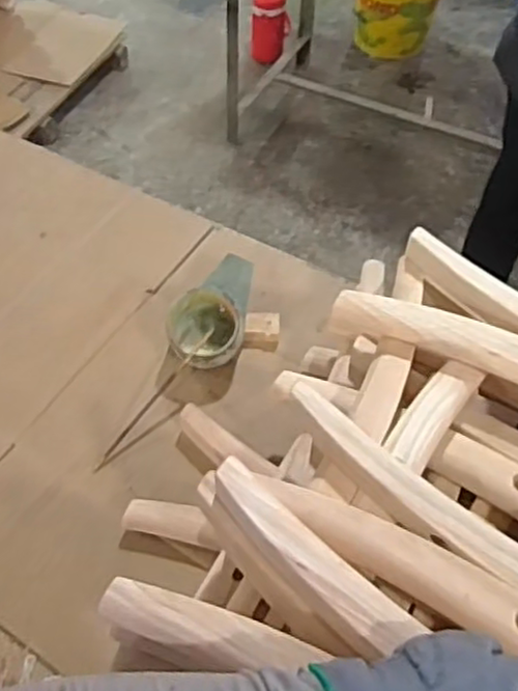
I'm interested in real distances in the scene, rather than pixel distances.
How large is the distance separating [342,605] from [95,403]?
1.400ft

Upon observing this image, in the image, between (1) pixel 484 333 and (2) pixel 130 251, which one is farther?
(2) pixel 130 251

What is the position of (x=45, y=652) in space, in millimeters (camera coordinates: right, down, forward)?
(-196, 278, 636)

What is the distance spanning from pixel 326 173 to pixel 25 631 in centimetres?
189.1

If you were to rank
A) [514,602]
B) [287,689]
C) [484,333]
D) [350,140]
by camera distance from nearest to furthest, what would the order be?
[287,689], [514,602], [484,333], [350,140]

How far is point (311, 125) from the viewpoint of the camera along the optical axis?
2.43 meters

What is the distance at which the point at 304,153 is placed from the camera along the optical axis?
7.733 feet

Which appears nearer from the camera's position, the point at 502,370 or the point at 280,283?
the point at 502,370

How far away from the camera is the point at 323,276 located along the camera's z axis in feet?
2.98

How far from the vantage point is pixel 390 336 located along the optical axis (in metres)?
0.67

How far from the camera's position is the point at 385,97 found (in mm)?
2534

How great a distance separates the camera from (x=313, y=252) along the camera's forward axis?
2060 millimetres

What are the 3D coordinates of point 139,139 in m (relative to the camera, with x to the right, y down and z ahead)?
(-0.420, -0.721, 2.384)

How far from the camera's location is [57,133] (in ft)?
7.90

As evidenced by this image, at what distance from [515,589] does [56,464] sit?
1.499 feet

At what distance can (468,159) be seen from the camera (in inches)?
93.20

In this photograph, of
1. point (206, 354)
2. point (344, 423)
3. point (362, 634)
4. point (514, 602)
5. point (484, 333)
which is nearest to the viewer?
point (362, 634)

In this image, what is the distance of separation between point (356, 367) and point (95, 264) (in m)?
0.39

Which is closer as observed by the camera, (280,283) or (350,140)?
(280,283)

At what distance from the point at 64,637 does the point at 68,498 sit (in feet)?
0.44

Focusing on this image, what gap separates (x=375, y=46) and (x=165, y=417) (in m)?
2.31

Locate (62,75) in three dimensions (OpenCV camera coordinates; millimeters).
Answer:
(-709, -977, 2433)

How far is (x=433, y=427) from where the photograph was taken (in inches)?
24.63
